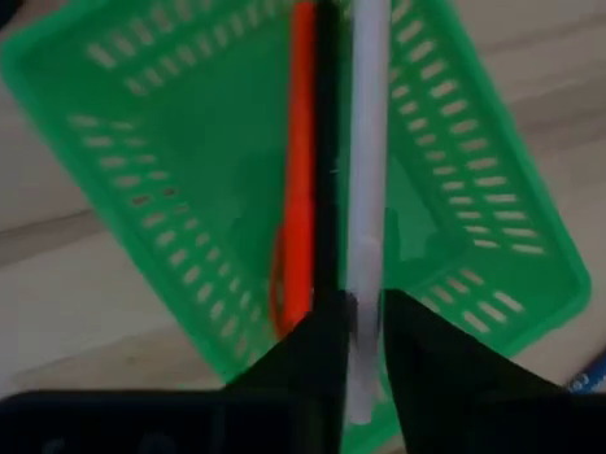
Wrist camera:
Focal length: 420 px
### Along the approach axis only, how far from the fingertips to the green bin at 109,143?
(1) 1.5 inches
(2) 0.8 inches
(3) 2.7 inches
(1)

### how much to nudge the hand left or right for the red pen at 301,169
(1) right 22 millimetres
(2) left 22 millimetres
(2)

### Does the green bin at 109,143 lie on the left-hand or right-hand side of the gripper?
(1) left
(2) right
(1)

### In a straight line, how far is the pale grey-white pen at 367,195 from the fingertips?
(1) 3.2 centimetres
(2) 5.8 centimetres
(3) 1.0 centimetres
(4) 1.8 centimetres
(1)

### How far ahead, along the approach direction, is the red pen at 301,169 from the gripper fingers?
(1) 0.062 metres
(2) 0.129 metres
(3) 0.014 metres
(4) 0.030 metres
(1)

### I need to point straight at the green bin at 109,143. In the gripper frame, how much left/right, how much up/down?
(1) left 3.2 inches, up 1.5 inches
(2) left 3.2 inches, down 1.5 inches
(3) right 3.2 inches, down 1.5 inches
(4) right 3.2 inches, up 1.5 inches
(1)

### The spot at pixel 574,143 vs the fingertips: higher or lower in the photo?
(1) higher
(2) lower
(1)

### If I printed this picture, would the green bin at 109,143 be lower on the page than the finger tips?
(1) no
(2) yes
(1)

